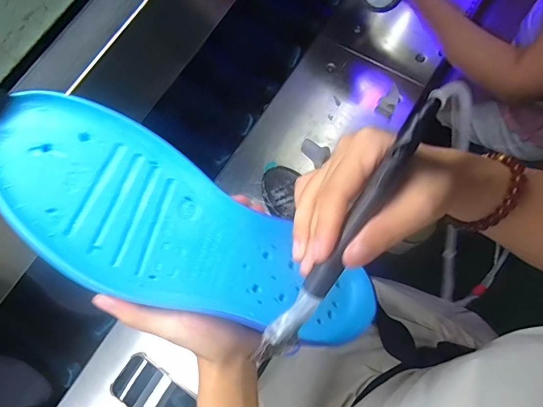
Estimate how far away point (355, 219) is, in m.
0.213
